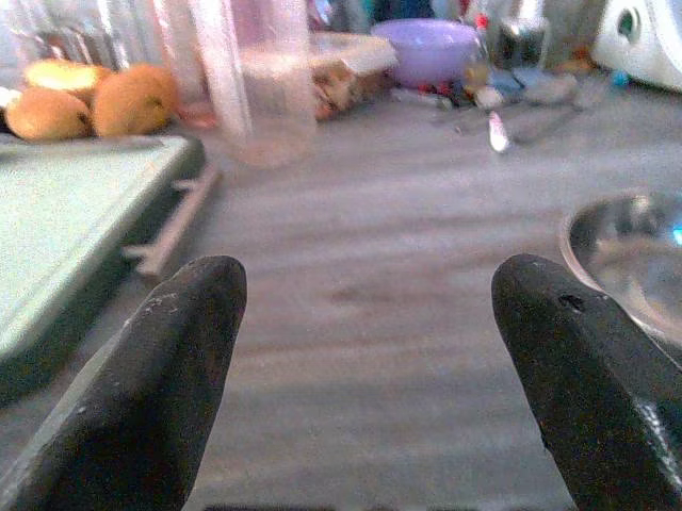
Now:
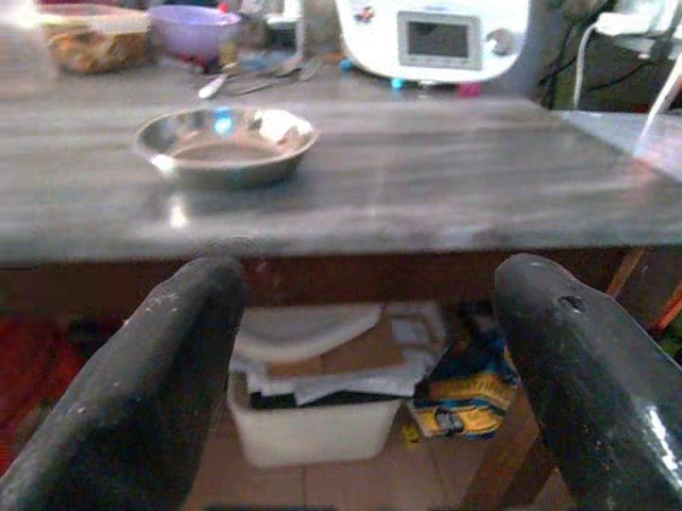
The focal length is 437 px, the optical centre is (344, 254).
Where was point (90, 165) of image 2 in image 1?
[462, 301]
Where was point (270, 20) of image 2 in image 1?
[512, 29]
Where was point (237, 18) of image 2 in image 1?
[475, 31]
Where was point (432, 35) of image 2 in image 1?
out of view
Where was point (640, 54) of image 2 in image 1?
out of view
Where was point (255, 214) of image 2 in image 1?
out of view
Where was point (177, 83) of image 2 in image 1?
[436, 126]
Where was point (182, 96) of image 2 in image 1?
[463, 148]
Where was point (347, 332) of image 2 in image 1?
hidden
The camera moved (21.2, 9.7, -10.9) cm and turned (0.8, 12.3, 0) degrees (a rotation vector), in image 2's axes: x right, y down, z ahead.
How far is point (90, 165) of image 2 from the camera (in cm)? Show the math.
In image 1: (462, 301)
Lens distortion: small
Corrected for the turn = (462, 301) rotated by (-0.8, -12.3, 0) degrees = (366, 306)
Disparity in x = 366 - 90 = 276 px
Pixels from centre = 366 - 344 = 22 px
Depth = (focal length · move right - pixels from centre · move ahead) / disparity = (437 · 21.2 - 22 · (-10.9)) / 276 = (9264.4 - (-239.8)) / 276 = 9504.2 / 276 = 34.4 cm
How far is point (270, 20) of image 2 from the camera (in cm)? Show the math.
In image 1: (512, 29)
Lens distortion: small
Corrected for the turn = (512, 29) rotated by (-0.8, -12.3, 0) degrees = (410, 49)
Disparity in x = 410 - 270 = 140 px
Pixels from centre = 410 - 344 = 66 px
Depth = (focal length · move right - pixels from centre · move ahead) / disparity = (437 · 21.2 - 66 · (-10.9)) / 140 = (9264.4 - (-719.4)) / 140 = 9983.8 / 140 = 71.3 cm
